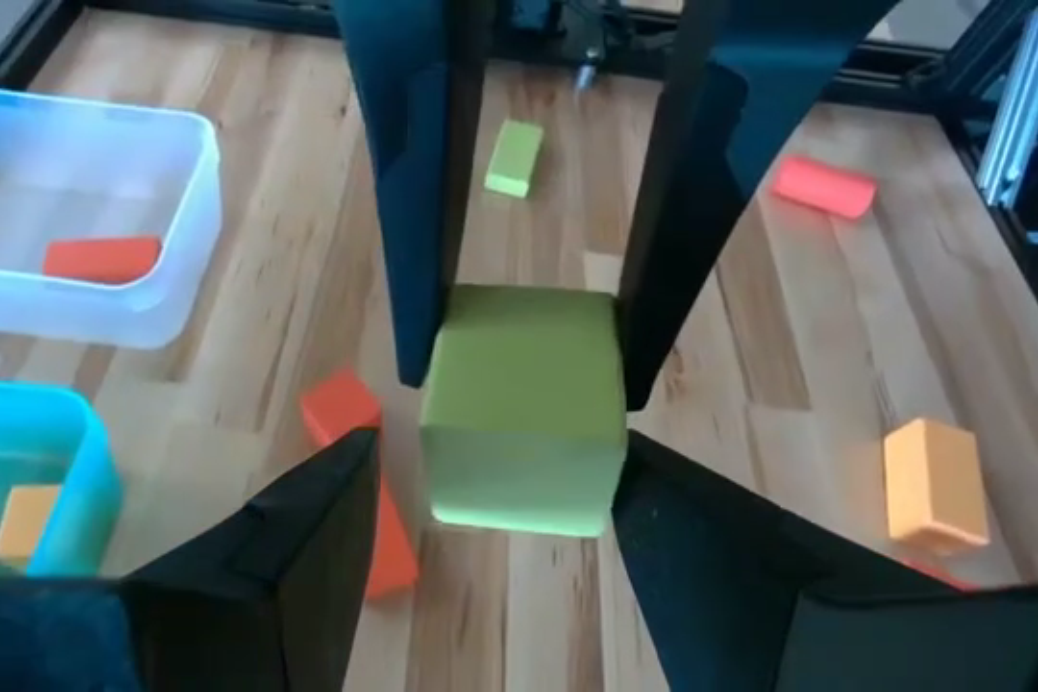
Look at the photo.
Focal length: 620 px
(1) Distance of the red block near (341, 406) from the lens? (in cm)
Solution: 30.2 cm
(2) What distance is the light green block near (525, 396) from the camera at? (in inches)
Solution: 3.4 in
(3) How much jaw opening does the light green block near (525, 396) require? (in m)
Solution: 0.028 m
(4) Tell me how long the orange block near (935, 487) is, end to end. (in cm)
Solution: 6.6 cm
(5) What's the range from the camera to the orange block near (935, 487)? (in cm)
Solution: 30.4 cm
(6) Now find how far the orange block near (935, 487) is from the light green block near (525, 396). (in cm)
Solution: 32.2 cm
